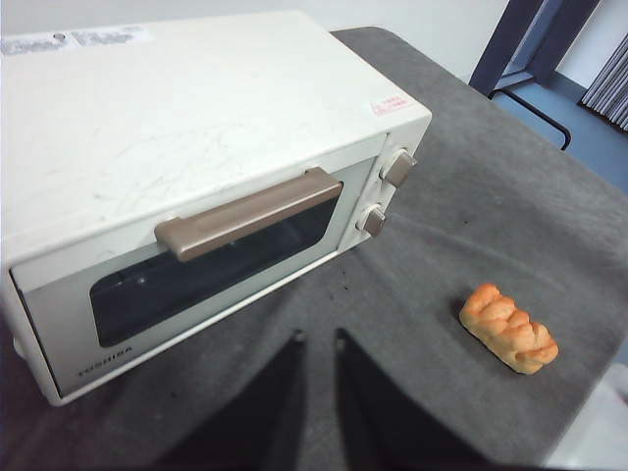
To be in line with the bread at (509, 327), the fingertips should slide 20.2 cm to the right.
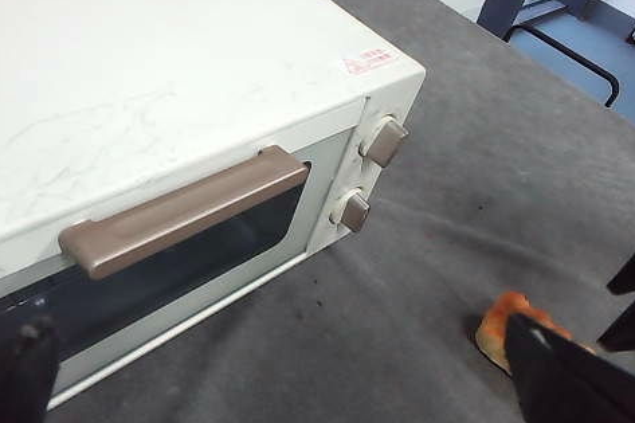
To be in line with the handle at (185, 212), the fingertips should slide 4.8 cm to the left.
